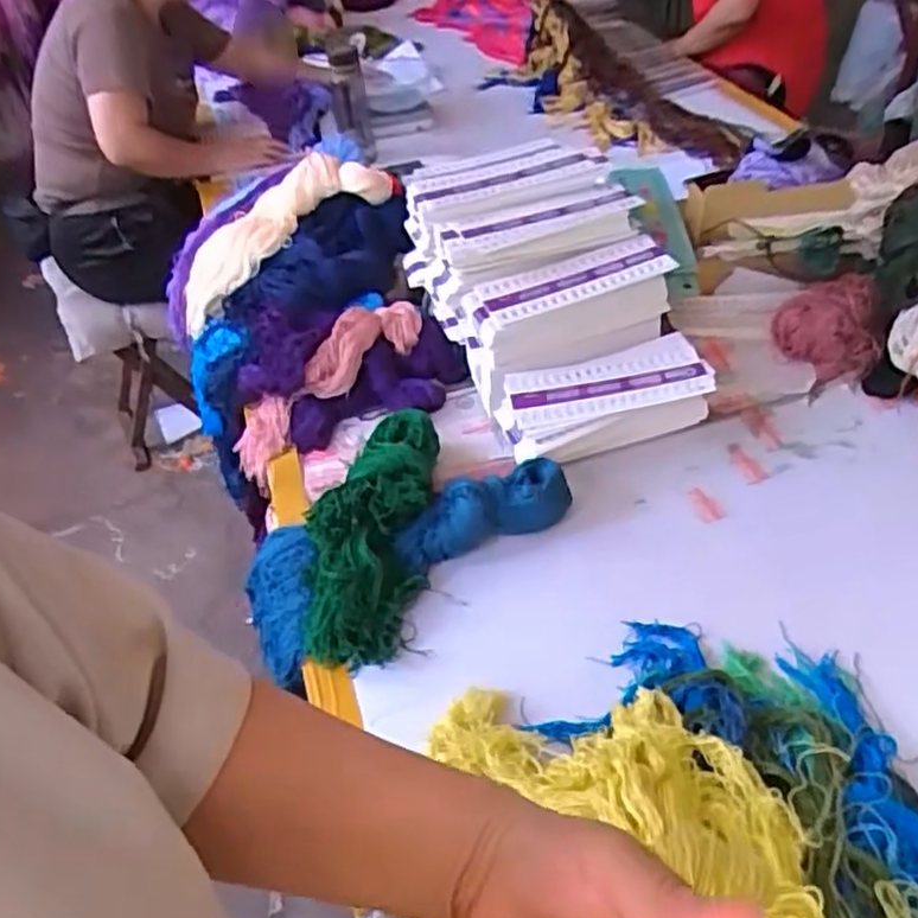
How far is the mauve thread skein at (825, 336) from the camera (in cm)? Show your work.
Edge pixels: (825, 280), (825, 386)
Physical size ≈ 14.5 cm
Apparent size = 386 - 280 = 106 px
Focal length ≈ 790 px
Distance from the camera = focal length * physical size / apparent size = 790 * 14.5 / 106 = 108.1 cm
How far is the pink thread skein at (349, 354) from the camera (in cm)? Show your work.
Edge pixels: (297, 395), (421, 316)
Physical size ≈ 20.3 cm
Apparent size = sqrt((421 - 297)^2 + (395 - 316)^2) = 147 px
Distance from the camera = focal length * physical size / apparent size = 790 * 20.3 / 147 = 109.1 cm
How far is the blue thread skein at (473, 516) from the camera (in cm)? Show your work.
Edge pixels: (395, 544), (567, 479)
Physical size ≈ 21.1 cm
Apparent size = sqrt((567 - 395)^2 + (544 - 479)^2) = 184 px
Distance from the camera = focal length * physical size / apparent size = 790 * 21.1 / 184 = 90.6 cm
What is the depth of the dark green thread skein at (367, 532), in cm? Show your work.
Edge pixels: (379, 421), (352, 668)
Physical size ≈ 28.0 cm
Apparent size = sqrt((379 - 352)^2 + (668 - 421)^2) = 248 px
Distance from the camera = focal length * physical size / apparent size = 790 * 28.0 / 248 = 89.2 cm
